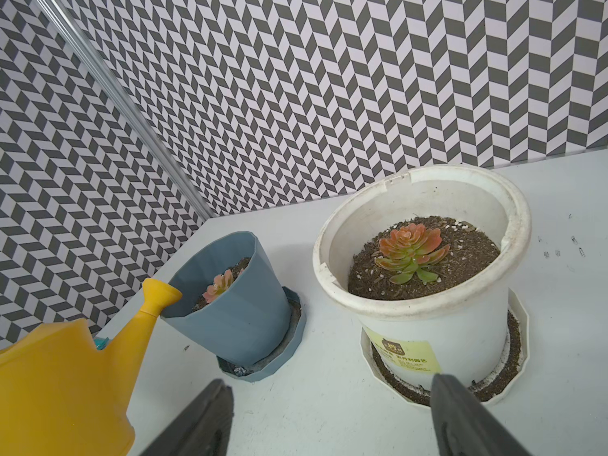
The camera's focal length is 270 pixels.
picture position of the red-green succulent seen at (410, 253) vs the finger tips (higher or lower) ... higher
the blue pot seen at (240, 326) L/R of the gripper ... left
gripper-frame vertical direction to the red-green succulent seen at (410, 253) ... down
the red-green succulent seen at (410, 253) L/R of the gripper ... right
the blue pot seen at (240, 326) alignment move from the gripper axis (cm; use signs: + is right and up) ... [-8.1, -13.5]
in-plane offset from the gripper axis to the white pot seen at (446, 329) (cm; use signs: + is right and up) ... [8.7, -4.8]
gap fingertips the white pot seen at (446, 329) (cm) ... 12.2
